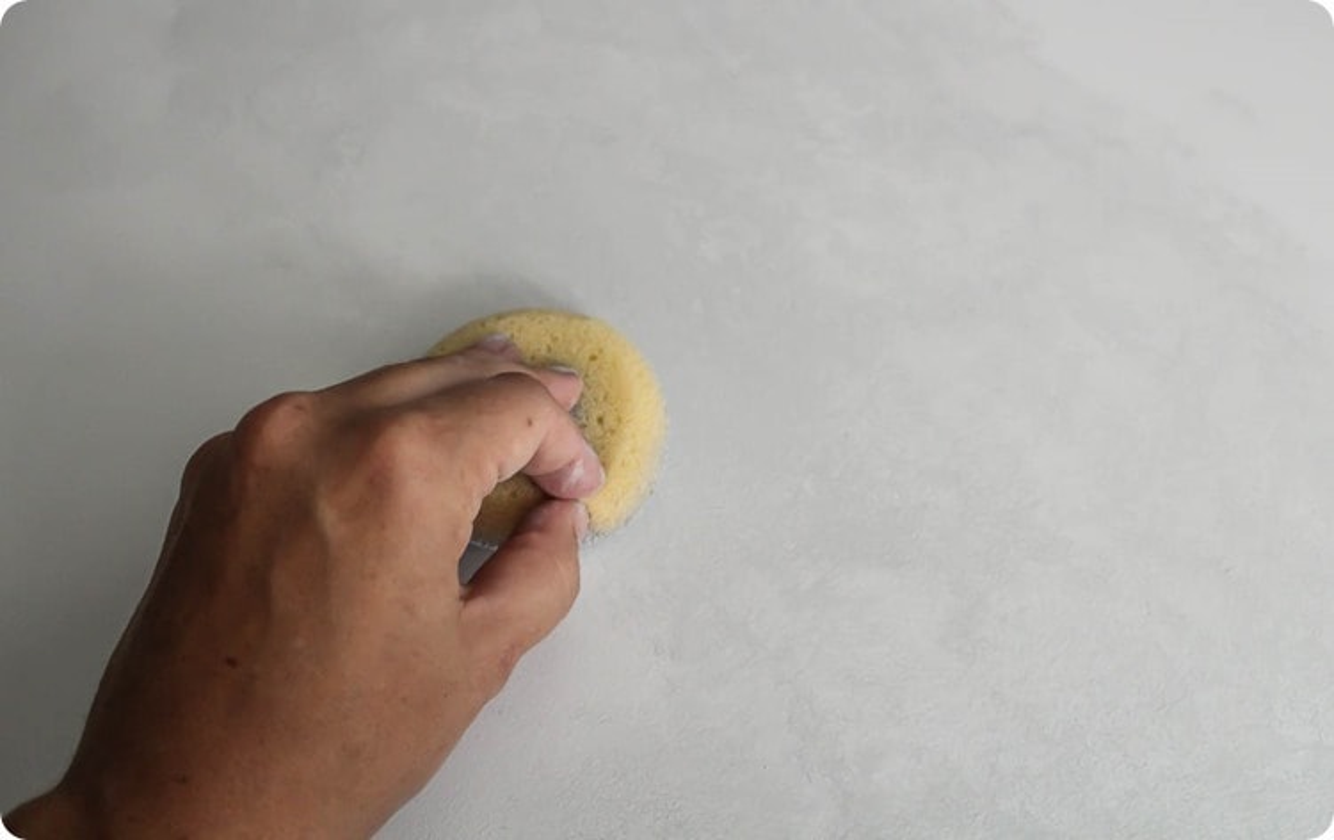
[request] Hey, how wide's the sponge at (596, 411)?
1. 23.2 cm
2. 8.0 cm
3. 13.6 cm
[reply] 2
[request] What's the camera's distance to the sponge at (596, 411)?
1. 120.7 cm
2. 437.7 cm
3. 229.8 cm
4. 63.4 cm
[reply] 4
